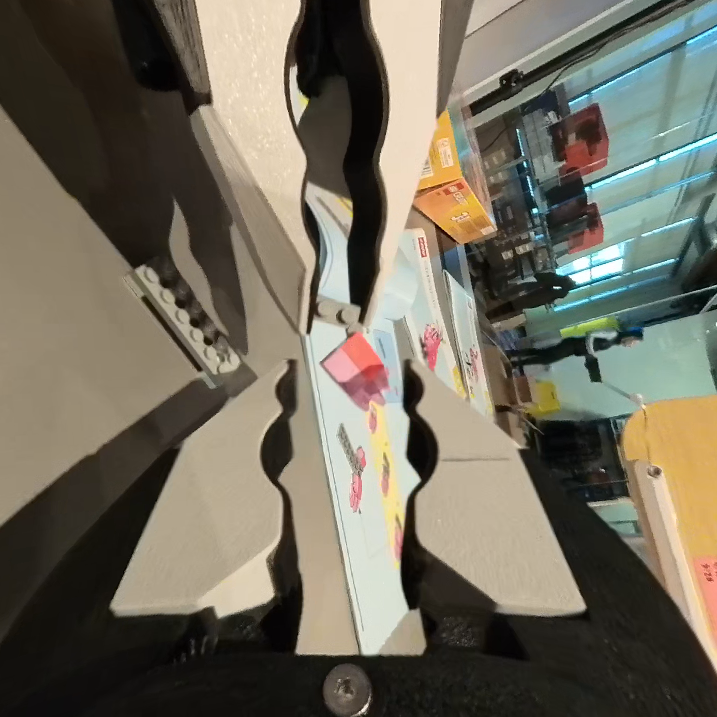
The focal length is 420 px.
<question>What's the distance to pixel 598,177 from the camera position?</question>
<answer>197.4 inches</answer>
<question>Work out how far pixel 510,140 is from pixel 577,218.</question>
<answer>60.1 inches</answer>
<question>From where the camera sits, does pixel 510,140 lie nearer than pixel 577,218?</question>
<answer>yes</answer>
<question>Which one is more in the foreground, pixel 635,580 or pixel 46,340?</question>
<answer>pixel 635,580</answer>
